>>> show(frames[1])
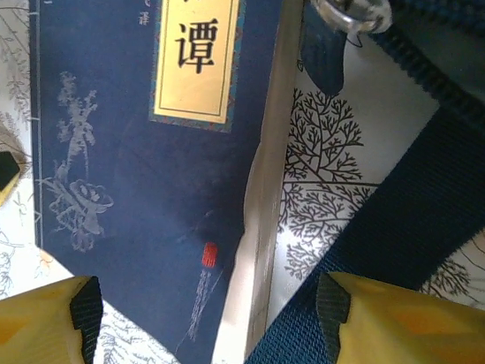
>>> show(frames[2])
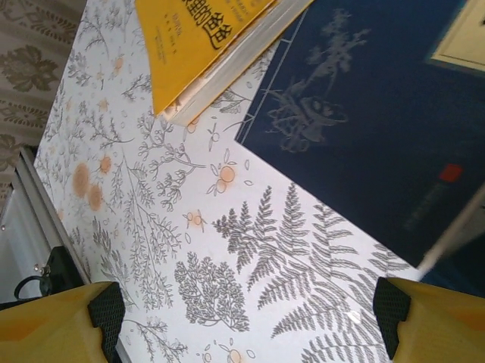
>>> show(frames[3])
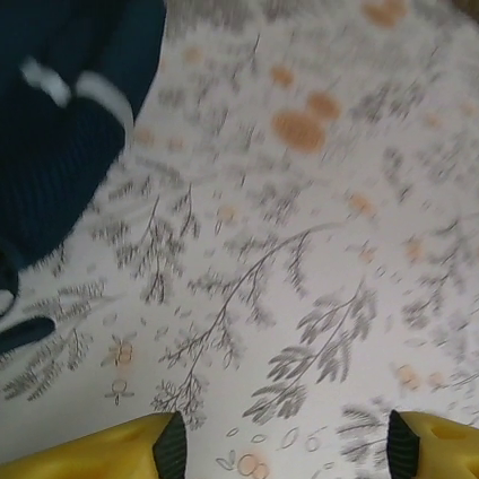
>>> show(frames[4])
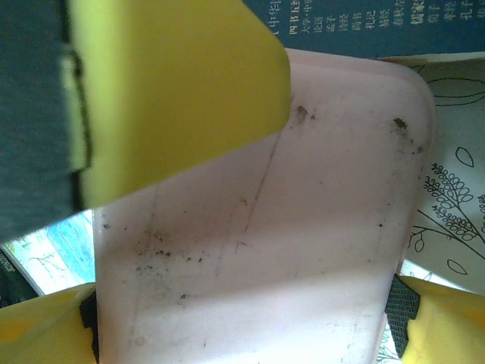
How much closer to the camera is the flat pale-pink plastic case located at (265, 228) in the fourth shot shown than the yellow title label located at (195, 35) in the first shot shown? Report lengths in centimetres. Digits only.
3.5

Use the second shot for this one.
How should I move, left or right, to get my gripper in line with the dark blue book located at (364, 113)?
right

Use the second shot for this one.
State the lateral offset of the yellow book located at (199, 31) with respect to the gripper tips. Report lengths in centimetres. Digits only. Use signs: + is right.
-3.1

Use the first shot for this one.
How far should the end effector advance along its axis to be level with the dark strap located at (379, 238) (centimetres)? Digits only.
0.8

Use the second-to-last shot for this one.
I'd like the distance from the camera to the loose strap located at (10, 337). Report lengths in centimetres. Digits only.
17.9

